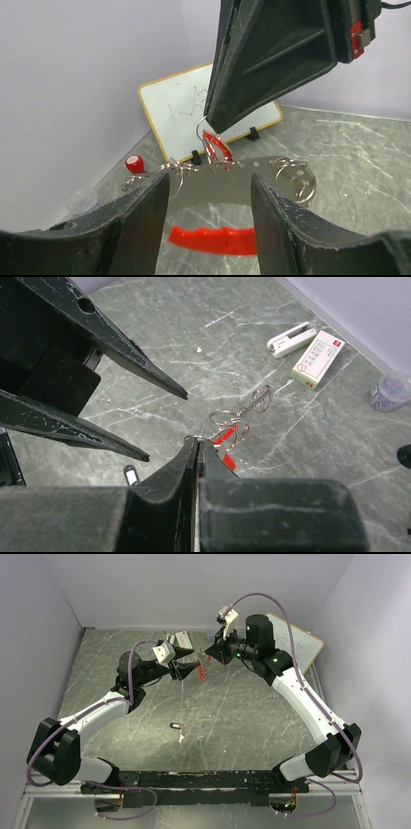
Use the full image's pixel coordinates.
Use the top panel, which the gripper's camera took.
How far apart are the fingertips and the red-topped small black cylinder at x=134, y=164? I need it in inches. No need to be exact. The red-topped small black cylinder at x=134, y=164 is located 17 inches from the end effector's fingertips.
